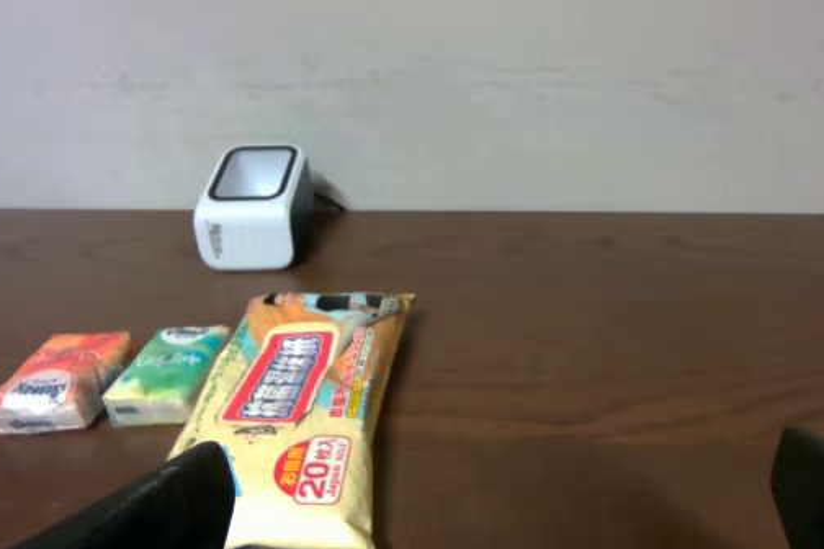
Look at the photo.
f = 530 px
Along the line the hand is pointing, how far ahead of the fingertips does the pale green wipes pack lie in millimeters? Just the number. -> 184
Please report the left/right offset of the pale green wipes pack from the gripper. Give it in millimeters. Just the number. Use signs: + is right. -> -205
